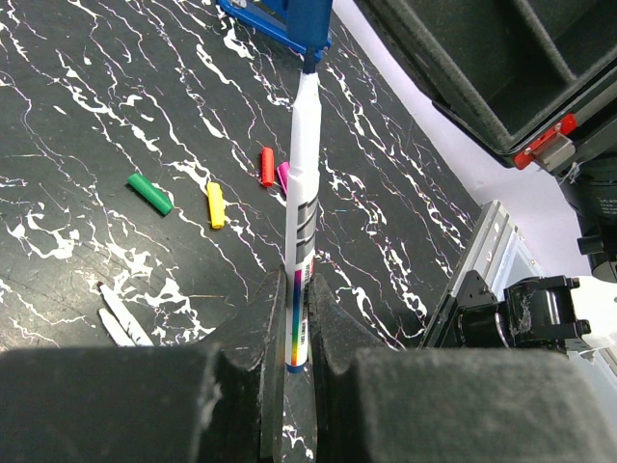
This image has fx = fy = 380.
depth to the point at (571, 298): 38.9 cm
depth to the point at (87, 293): 27.2 cm
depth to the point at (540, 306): 40.2 cm
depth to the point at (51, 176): 28.4 cm
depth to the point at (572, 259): 66.8 cm
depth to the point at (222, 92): 40.8 cm
